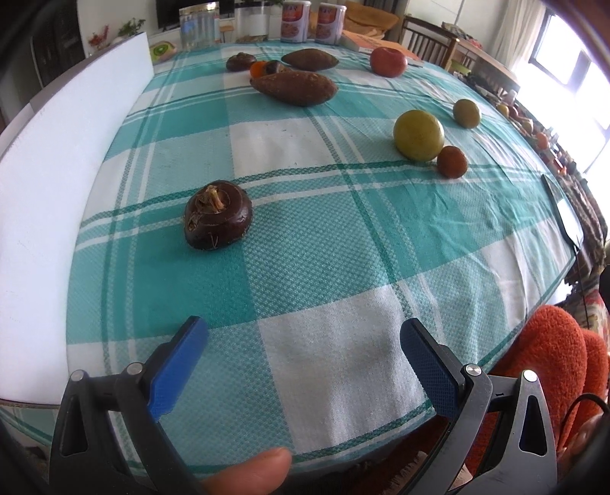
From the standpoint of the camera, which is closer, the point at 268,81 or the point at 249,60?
the point at 268,81

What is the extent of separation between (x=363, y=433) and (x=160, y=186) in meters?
0.209

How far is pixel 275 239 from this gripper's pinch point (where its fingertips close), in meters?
0.045

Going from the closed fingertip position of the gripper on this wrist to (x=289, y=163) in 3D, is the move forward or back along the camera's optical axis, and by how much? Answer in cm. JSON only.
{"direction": "forward", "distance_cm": 3.8}

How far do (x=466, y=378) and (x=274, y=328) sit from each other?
0.300ft

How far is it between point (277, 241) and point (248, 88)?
22.5 centimetres

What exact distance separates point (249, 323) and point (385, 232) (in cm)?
10.0

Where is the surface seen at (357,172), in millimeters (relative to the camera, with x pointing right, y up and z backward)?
(43, 62, -172)

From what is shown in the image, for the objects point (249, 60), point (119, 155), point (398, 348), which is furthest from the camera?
point (249, 60)

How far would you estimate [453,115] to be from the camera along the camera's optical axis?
0.265 m

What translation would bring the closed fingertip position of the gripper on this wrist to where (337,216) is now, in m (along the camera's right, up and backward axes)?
(0.023, 0.058, -0.018)

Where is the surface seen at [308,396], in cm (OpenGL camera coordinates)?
(0.3, -7.1, -10.0)

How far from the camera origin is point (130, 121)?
195 millimetres

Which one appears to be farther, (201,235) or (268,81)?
(268,81)

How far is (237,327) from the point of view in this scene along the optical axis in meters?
0.113

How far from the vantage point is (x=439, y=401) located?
0.214 ft

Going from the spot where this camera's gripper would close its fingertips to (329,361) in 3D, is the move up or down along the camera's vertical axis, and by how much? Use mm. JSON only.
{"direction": "down", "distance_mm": 20}

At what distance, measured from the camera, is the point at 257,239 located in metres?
0.135

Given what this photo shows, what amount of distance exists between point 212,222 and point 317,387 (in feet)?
0.328

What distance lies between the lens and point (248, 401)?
96mm

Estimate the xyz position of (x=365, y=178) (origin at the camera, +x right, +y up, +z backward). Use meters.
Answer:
(0.048, 0.057, -0.170)

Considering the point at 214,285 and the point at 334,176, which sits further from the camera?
the point at 334,176

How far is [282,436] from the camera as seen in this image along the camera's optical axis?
3.50 inches

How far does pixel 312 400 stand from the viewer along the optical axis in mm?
99

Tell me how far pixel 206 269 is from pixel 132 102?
0.296 metres

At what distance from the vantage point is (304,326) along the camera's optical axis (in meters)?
0.115

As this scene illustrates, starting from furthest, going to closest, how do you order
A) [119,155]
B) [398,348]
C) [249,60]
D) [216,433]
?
[249,60]
[119,155]
[398,348]
[216,433]
